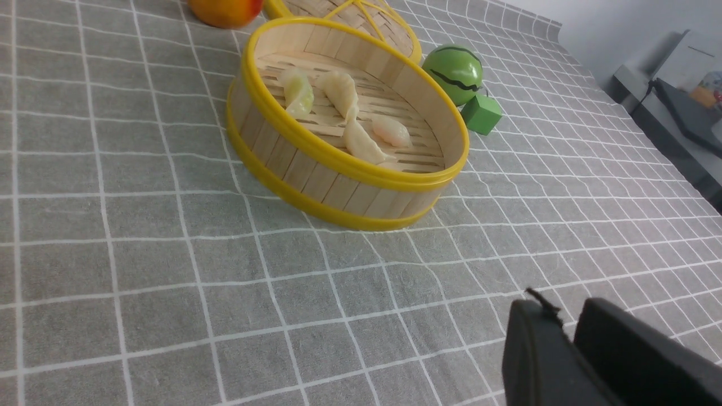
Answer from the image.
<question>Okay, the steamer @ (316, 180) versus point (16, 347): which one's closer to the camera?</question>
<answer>Point (16, 347)</answer>
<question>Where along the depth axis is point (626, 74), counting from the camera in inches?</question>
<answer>49.4 inches</answer>
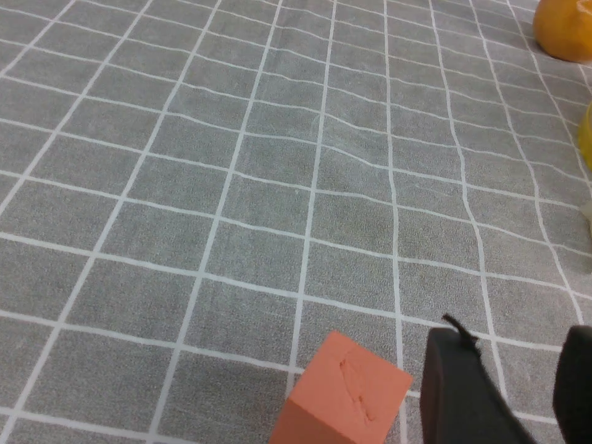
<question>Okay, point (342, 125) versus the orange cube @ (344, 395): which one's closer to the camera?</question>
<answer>The orange cube @ (344, 395)</answer>
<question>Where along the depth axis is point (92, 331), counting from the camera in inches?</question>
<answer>8.7 inches</answer>
